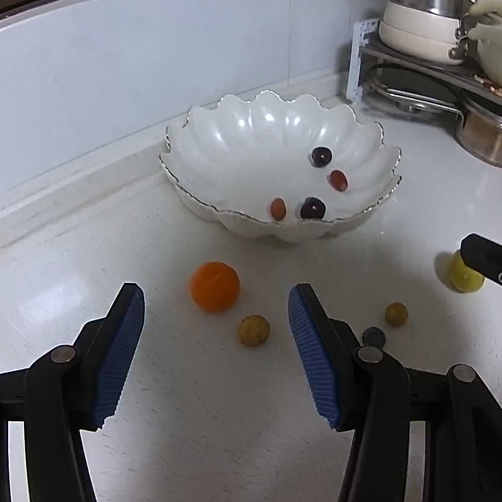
1. To slide the orange fruit at (215, 286) toward the dark berry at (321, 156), which way should I push it, left or right, from the camera's view?
Right.
2. In a camera coordinate system whose z axis points into the scene, would the orange fruit at (215, 286) sit at a lower z than the dark berry?
Yes.
3. If you nudge a selection box from the dark berry to the yellow-green fruit at (466, 281) on this image using arrow keys, do you press right or left?
Right.
4. With pixel rows counted downward from the top edge, which has the larger row number, the yellow-green fruit at (466, 281) or the dark berry?
The yellow-green fruit.
5. Seen by the camera, which item is not farther left, the yellow-green fruit at (466, 281) or the orange fruit at (215, 286)?
The yellow-green fruit.
6. Moving at the same steady speed straight from the camera, which could the gripper reach first, the yellow-green fruit at (466, 281) or the dark berry?
The yellow-green fruit.
